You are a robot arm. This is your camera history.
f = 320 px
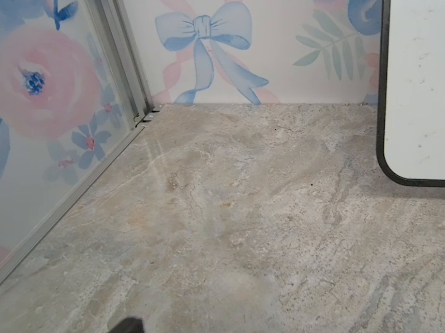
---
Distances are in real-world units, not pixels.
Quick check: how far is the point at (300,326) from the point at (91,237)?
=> Approximately 205 millimeters
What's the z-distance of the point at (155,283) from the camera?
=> Approximately 274 millimeters
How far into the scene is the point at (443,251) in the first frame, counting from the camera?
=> Approximately 224 millimeters
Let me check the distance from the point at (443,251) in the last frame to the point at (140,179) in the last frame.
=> Approximately 305 millimeters
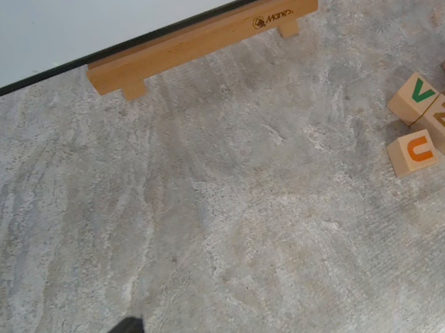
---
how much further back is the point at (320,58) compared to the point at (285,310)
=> Approximately 41 millimeters
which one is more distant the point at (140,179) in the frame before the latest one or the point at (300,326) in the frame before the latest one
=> The point at (140,179) in the frame before the latest one
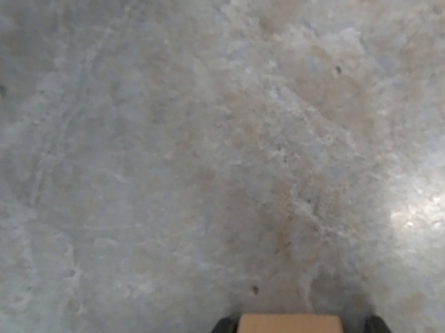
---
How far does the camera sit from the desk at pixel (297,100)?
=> Approximately 77 millimeters
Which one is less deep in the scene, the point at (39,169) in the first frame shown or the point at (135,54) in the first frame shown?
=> The point at (39,169) in the first frame shown
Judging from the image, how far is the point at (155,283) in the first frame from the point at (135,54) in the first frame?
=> Approximately 348 millimeters
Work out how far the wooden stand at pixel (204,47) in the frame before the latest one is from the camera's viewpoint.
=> Approximately 269 millimeters
